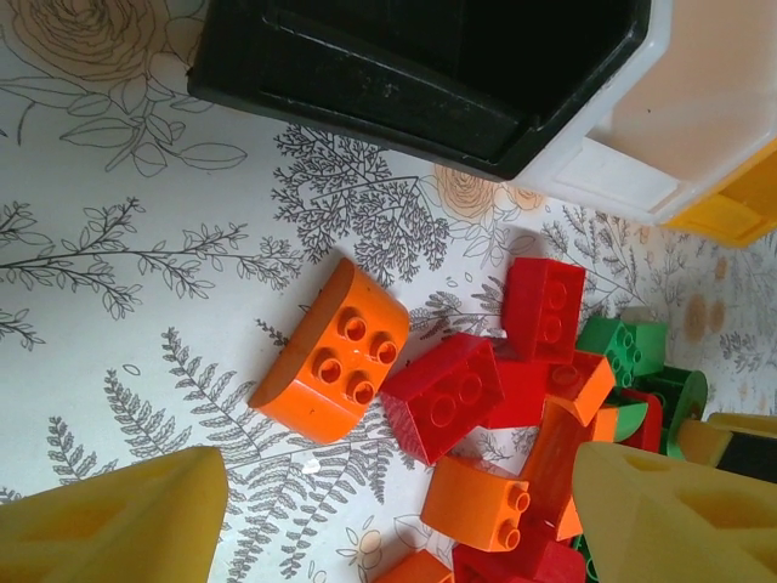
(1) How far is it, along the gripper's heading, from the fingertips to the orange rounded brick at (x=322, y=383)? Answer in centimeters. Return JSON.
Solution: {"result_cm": 5.8}
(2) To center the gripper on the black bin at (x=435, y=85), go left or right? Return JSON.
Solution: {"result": "right"}
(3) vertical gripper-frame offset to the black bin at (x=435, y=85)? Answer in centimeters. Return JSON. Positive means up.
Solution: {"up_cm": 6.6}
